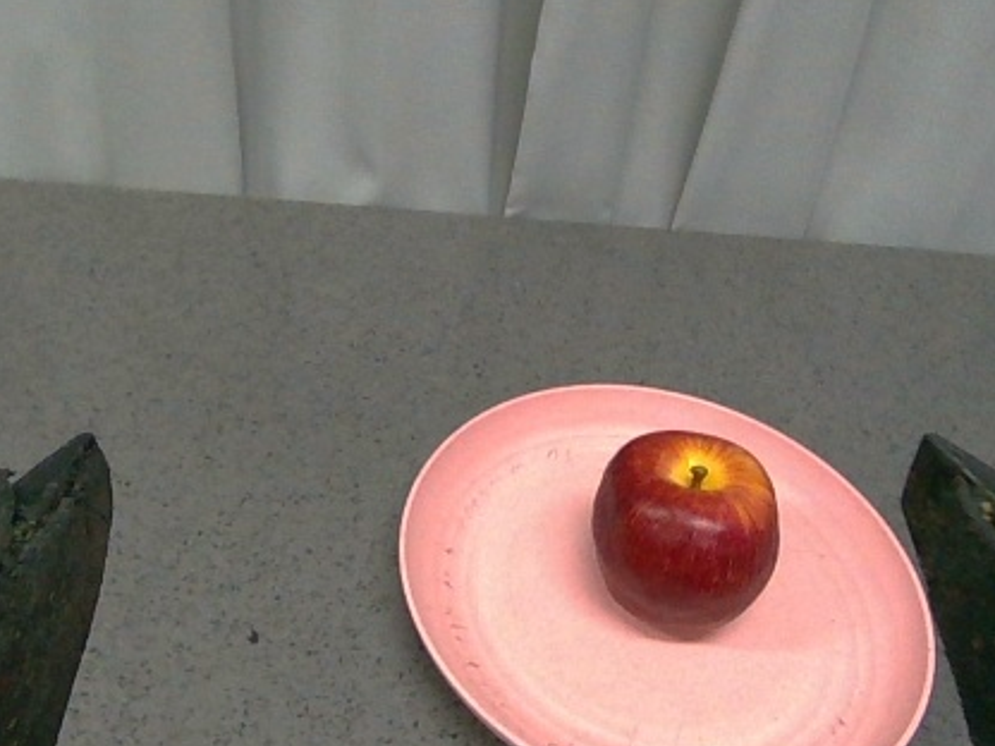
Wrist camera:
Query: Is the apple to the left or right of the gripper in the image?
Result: right
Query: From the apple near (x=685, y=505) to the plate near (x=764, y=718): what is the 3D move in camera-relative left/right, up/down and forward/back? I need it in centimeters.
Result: 3.3 cm to the right, 8.7 cm down and 0.1 cm forward
